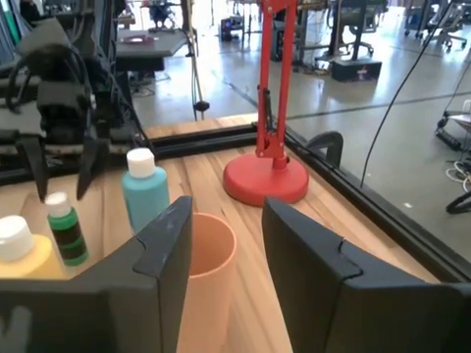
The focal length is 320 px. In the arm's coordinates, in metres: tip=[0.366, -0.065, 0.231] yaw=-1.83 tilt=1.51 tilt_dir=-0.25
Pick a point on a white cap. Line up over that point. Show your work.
White cap: at (10, 236)
Spot straight below the gripper: below the image
Error right in the image ≈ -0.153 m
Error up in the image ≈ 0.098 m
Image right, in the arm's axes = (cos(yaw), sin(yaw)) = (cos(-1.83), sin(-1.83)) = (-0.256, -0.967)
Image up, in the arm's axes = (-sin(yaw), cos(yaw)) = (0.967, -0.256)
Move = error right × image right + error up × image up = -0.153 × (-0.256, -0.967) + 0.098 × (0.967, -0.256) = (0.134, 0.123) m
Target = tip + move = (0.366, -0.065) + (0.134, 0.123) = (0.500, 0.058) m
Length of the move = √(0.134² + 0.123²) = 0.182 m
Lined up before the move (within 0.02 m)? 0.182 ≥ 0.02, so no
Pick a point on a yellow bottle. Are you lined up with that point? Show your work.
Yellow bottle: at (23, 259)
Spot straight below the gripper: below the image
Error right in the image ≈ -0.150 m
Error up in the image ≈ 0.099 m
Image right, in the arm's axes = (cos(yaw), sin(yaw)) = (cos(-1.83), sin(-1.83)) = (-0.256, -0.967)
Image up, in the arm's axes = (-sin(yaw), cos(yaw)) = (0.967, -0.256)
Move = error right × image right + error up × image up = -0.150 × (-0.256, -0.967) + 0.099 × (0.967, -0.256) = (0.134, 0.120) m
Target = tip + move = (0.366, -0.065) + (0.134, 0.120) = (0.500, 0.055) m
Length of the move = √(0.134² + 0.120²) = 0.180 m
Lined up (within 0.02 m)? 0.180 ≥ 0.02, so no
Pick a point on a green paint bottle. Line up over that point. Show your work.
Green paint bottle: at (62, 212)
Spot straight below the gripper: below the image
Error right in the image ≈ -0.186 m
Error up in the image ≈ 0.235 m
Image right, in the arm's axes = (cos(yaw), sin(yaw)) = (cos(-1.83), sin(-1.83)) = (-0.256, -0.967)
Image up, in the arm's axes = (-sin(yaw), cos(yaw)) = (0.967, -0.256)
Move = error right × image right + error up × image up = -0.186 × (-0.256, -0.967) + 0.235 × (0.967, -0.256) = (0.275, 0.120) m
Target = tip + move = (0.366, -0.065) + (0.275, 0.120) = (0.641, 0.055) m
Length of the move = √(0.275² + 0.120²) = 0.300 m
Lined up before the move (within 0.02 m)? 0.300 ≥ 0.02, so no
